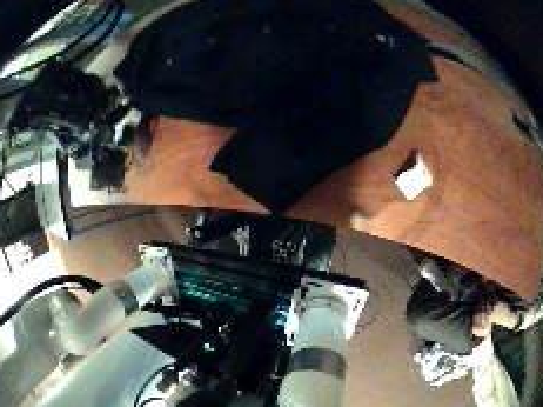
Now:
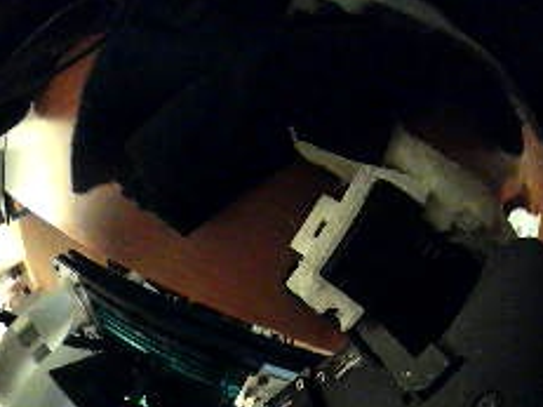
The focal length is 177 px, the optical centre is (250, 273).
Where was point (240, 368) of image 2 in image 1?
[288, 285]
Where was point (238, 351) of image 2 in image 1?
[286, 270]
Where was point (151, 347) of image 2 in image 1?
[223, 292]
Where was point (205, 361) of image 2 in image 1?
[264, 287]
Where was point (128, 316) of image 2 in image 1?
[208, 269]
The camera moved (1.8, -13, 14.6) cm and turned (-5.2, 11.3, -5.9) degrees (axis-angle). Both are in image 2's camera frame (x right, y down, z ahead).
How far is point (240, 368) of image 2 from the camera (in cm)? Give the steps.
Same point in image 1: (288, 285)
Lens distortion: too large to triangulate
Depth ≈ 21.9 cm
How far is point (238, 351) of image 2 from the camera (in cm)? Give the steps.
Same point in image 1: (286, 270)
Lens distortion: small
Corrected for the turn = (286, 270) rotated by (5.2, -11.3, 5.9) degrees = (252, 256)
Parallax in y = 256 - 351 = -95 px
Pixels from centre = 256 - 273 = -17 px
Depth = (focal length × move down - pixels from centre × move ahead) / parallax = (177 × (-13) - (-17) × 14.6) / (-95) = (-2301 - (-248.2)) / (-95) = -2052.8 / (-95) = 21.6 cm
